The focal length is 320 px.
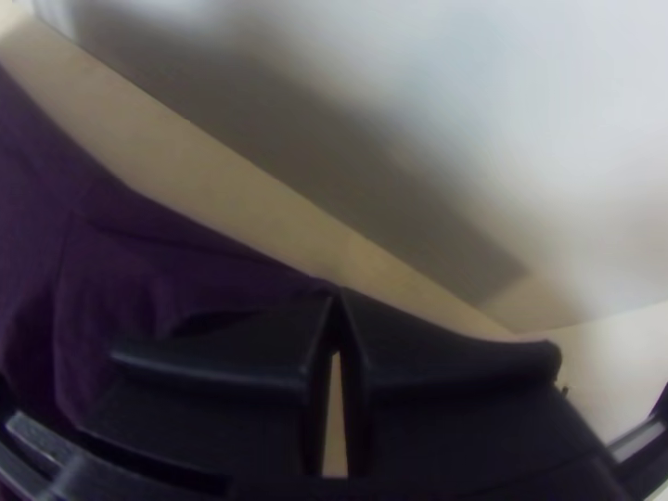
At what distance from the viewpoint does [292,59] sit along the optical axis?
0.334 m

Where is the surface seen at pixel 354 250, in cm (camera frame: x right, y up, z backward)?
(1.6, 0.0, -24.3)

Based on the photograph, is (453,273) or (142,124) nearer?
(142,124)

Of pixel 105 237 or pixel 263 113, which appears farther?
pixel 263 113

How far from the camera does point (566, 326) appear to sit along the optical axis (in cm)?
57.7

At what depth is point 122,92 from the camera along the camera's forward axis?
20.4 cm

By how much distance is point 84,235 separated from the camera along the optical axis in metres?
0.170

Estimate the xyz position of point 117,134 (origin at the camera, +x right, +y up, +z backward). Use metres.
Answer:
(-0.172, 0.085, -0.196)

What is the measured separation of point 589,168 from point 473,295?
394 mm

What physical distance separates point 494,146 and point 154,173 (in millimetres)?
342

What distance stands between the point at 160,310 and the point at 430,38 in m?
0.320

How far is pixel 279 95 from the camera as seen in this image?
38.8 cm

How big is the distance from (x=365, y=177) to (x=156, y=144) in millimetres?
316

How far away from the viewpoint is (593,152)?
24.8 cm

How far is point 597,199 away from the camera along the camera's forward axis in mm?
290

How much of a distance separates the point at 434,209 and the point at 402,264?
235mm

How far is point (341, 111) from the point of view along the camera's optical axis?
37.7 centimetres

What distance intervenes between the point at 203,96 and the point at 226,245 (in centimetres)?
36.4

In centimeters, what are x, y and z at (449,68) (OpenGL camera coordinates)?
(11.5, 17.8, -26.3)

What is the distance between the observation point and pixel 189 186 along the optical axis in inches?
8.26

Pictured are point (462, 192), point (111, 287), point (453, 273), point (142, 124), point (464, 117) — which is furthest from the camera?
point (453, 273)

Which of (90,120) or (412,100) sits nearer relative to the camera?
(90,120)

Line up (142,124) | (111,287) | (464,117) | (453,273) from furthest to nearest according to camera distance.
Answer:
(453,273) > (464,117) > (142,124) > (111,287)
